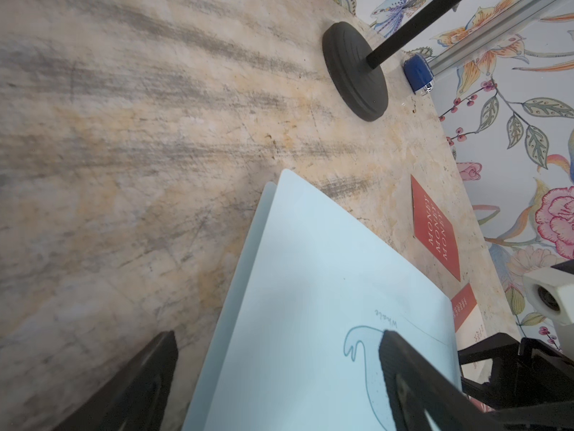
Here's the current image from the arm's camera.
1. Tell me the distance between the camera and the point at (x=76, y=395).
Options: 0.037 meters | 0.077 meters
0.077 meters
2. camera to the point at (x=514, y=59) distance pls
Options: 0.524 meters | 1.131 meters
0.524 meters
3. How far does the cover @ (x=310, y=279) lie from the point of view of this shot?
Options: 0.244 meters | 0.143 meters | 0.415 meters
0.143 meters
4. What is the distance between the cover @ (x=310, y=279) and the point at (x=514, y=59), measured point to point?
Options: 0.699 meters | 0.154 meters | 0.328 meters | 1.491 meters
0.699 meters
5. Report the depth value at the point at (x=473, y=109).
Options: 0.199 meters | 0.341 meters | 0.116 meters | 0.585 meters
0.585 meters
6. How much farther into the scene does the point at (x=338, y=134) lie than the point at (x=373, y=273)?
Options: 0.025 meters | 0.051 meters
0.051 meters
